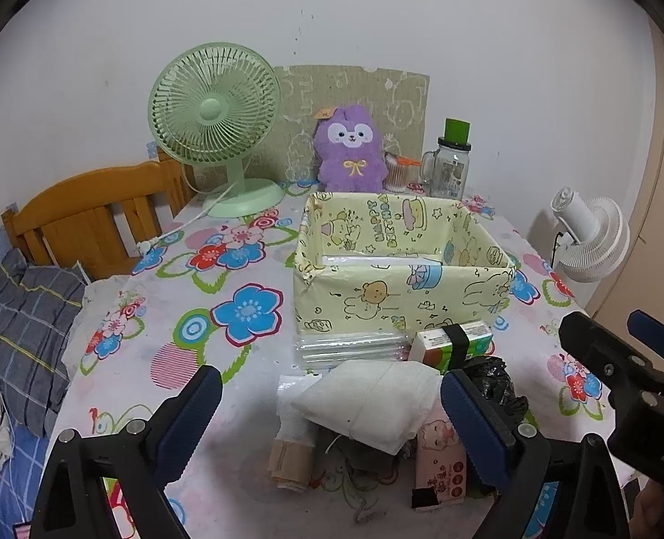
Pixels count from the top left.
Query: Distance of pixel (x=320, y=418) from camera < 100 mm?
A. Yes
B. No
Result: B
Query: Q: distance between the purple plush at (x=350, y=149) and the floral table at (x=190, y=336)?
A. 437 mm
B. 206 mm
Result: A
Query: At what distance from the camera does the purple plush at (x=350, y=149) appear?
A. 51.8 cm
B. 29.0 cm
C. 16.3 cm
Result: A
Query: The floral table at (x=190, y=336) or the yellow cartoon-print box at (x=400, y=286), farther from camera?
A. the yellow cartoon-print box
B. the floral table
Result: B
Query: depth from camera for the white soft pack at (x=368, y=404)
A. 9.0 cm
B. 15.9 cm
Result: B
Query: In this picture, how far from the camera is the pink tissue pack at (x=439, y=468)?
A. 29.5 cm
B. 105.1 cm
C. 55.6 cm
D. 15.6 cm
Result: D
